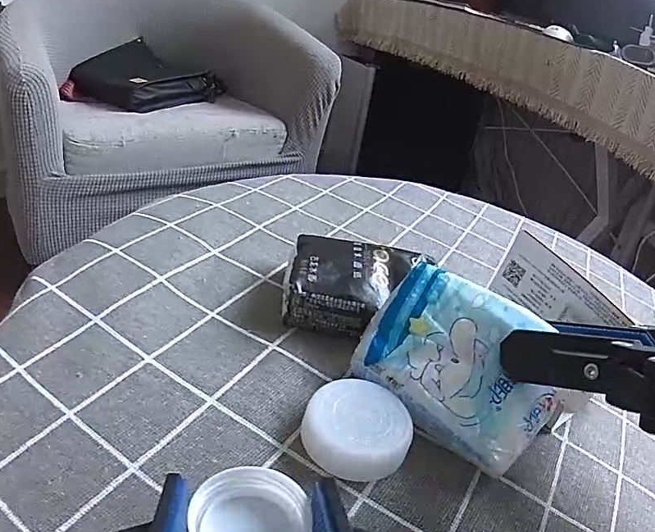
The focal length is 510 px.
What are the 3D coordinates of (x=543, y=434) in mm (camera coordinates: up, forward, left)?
(-68, 197, -96)

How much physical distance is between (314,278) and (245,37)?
1121 mm

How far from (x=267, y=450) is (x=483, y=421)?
7.9 centimetres

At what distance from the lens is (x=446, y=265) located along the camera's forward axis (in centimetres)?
30.5

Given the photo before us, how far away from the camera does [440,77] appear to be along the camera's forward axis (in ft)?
5.067

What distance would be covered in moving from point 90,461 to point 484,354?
144 millimetres

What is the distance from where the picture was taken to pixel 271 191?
0.342 metres

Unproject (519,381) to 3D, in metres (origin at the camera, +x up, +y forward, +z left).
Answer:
(-0.038, 0.167, -0.069)

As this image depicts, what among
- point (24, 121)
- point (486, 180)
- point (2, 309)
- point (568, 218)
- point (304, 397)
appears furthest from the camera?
point (486, 180)

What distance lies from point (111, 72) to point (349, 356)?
1.146 metres

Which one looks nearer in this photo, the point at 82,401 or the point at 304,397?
the point at 82,401

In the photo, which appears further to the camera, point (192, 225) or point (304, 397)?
point (192, 225)

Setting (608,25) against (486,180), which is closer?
(608,25)

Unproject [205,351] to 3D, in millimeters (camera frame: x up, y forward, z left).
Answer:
(-34, 197, 49)

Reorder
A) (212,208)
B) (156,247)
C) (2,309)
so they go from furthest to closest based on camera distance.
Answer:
(2,309), (212,208), (156,247)

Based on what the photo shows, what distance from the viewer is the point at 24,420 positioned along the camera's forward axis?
145 mm

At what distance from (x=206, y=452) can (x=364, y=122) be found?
148.2 centimetres

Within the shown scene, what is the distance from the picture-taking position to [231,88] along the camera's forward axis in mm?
1209

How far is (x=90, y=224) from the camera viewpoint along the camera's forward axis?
934 millimetres

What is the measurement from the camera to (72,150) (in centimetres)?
84.0

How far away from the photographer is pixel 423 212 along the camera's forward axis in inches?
14.60

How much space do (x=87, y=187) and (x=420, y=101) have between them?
42.64 inches

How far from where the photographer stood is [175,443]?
6.12 inches
